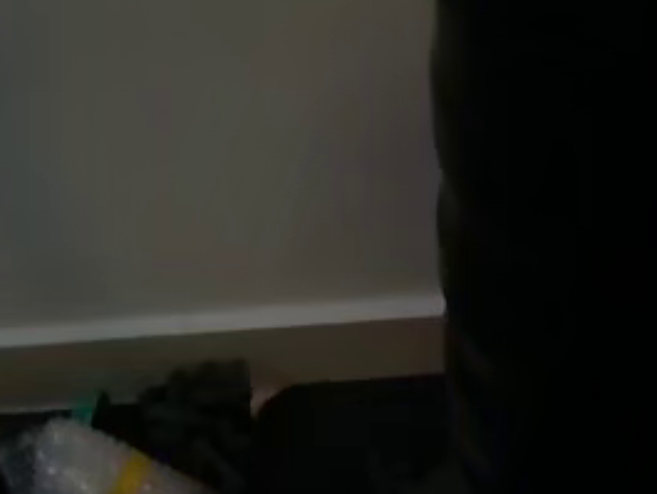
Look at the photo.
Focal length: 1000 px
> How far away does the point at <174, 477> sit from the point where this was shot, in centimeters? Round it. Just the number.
70
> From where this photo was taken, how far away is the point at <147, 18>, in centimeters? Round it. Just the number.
57
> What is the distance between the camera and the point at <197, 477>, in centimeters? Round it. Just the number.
73
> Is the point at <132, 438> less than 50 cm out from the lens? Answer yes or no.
No.
